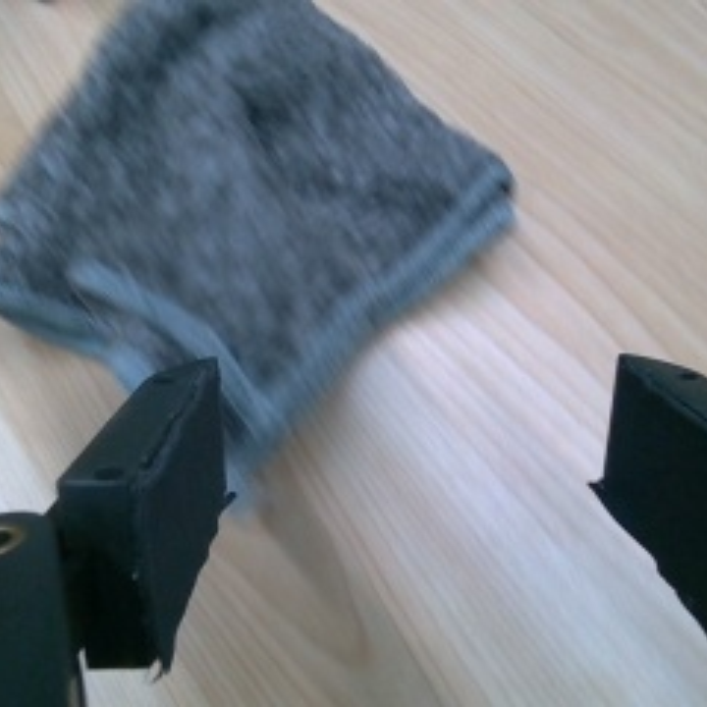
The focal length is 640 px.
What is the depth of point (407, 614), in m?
0.15
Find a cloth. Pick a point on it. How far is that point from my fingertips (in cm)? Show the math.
Where the fingertips would meet: at (411, 402), depth ≈ 11.2 cm
Cloth: at (245, 190), depth ≈ 18.8 cm
Ahead = object depth - fingertip depth = 18.8 - 11.2 = 7.6 cm
Right of the fingertips ≈ -4.3 cm
Down from the fingertips ≈ -5.7 cm
Distance = sqrt(ahead^2 + right^2 + down^2) = sqrt(7.6^2 + (-4.3)^2 + (-5.7)^2) = 10.4 cm
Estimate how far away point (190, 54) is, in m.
0.20
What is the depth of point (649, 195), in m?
0.23
